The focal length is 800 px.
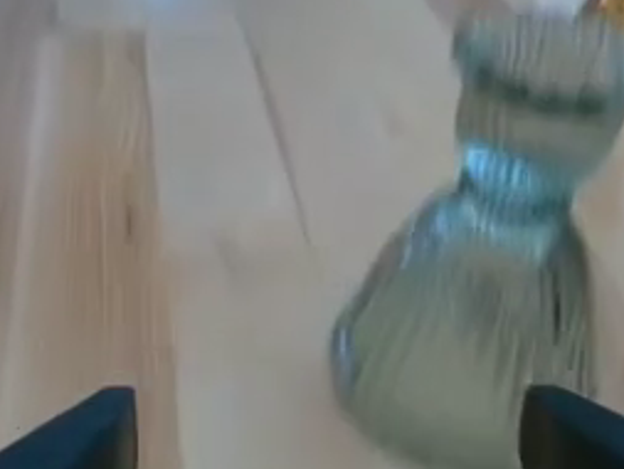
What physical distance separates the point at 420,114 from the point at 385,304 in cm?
14.2

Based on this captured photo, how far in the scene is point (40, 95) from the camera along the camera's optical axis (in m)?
0.317

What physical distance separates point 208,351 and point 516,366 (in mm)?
82

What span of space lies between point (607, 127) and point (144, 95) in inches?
8.20

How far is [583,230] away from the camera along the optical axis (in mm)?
274

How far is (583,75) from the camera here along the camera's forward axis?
0.156 m

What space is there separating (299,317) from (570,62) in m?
0.106

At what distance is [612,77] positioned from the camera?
0.157 metres

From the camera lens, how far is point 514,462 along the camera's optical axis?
19.4 cm

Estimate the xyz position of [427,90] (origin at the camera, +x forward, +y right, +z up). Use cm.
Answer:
(34.2, 4.8, 6.0)

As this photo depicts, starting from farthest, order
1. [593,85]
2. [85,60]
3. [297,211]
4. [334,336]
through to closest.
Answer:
[85,60] > [297,211] > [334,336] > [593,85]

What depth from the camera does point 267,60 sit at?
0.351 m

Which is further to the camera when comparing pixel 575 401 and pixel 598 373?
pixel 598 373

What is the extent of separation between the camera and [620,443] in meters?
0.085

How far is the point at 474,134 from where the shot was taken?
6.48 inches

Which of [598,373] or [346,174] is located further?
[346,174]

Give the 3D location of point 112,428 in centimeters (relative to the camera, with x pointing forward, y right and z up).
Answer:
(8.9, -2.3, -2.2)

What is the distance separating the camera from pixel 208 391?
8.12 inches

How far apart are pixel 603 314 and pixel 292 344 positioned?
9.5cm

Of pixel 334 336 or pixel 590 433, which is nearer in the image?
pixel 590 433

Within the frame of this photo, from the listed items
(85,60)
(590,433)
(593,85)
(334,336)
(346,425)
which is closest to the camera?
(590,433)

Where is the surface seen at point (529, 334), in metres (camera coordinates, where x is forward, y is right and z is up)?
(0.188, 0.050, -0.023)

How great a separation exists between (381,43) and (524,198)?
217mm
